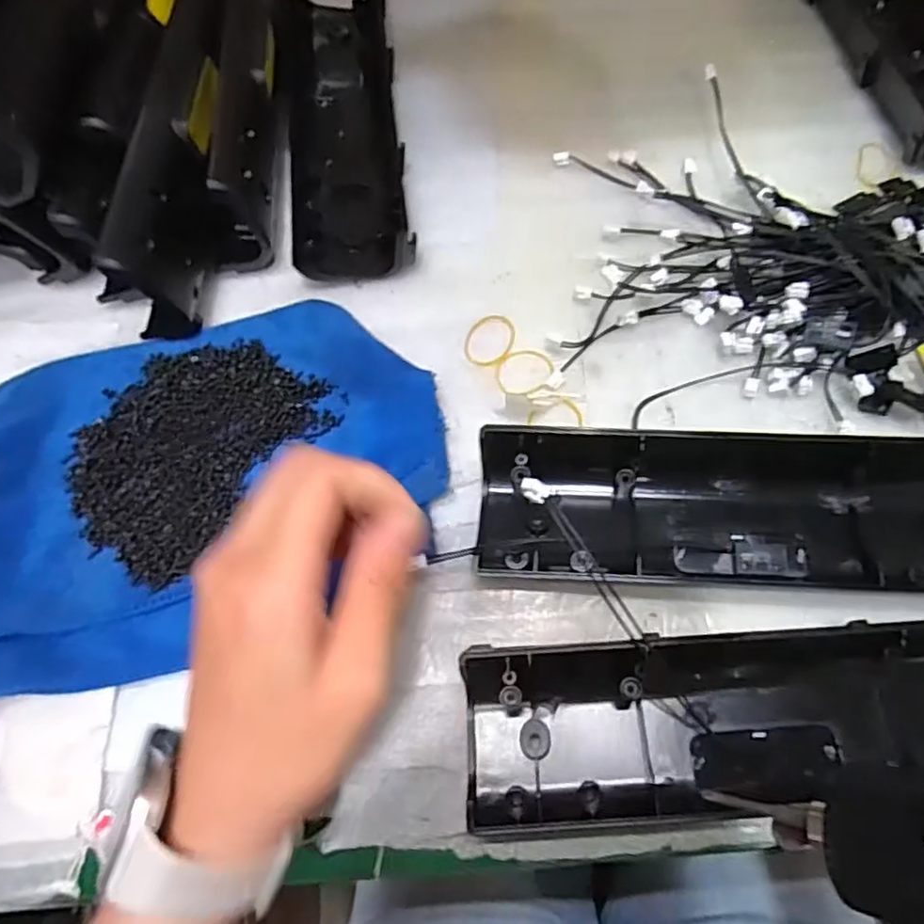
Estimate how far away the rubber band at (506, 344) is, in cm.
35.6
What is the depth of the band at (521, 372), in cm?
34.9
